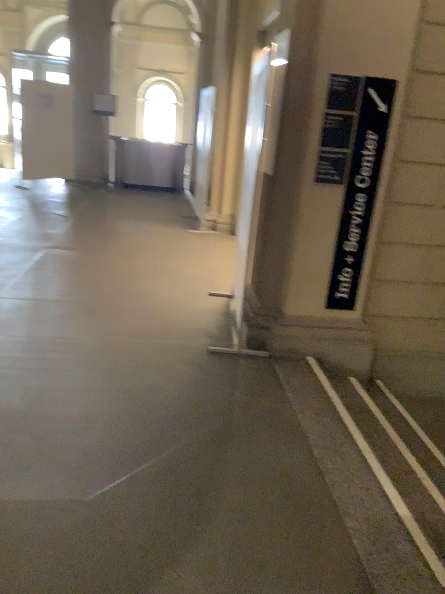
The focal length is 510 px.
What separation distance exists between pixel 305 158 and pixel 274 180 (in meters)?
0.32

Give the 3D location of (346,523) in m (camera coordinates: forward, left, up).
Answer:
(2.07, -0.50, -0.91)

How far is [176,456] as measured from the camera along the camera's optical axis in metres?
2.39

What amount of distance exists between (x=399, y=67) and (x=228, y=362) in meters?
2.12

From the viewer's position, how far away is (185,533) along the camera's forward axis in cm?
195

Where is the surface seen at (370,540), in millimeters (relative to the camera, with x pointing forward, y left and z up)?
(1999, -575, -945)

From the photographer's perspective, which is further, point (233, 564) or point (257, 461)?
point (257, 461)

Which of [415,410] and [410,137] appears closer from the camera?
[410,137]

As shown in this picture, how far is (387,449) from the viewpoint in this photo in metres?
2.87

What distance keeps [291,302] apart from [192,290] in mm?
1371

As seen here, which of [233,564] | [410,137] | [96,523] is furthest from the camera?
[410,137]

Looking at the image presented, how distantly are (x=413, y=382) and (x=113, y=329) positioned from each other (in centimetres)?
236

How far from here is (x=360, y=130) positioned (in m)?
3.20

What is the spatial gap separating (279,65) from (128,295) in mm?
2195

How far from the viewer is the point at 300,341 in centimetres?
356

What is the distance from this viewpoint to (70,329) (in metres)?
3.67

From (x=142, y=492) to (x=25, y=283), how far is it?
2913 millimetres

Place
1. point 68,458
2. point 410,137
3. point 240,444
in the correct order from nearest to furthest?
1. point 68,458
2. point 240,444
3. point 410,137

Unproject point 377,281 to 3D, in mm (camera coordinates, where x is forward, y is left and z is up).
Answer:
(3723, -1126, 114)

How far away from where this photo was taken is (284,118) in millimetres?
3331

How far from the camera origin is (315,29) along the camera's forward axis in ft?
9.96

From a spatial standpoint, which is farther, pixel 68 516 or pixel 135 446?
pixel 135 446

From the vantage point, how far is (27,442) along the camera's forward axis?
7.89 feet
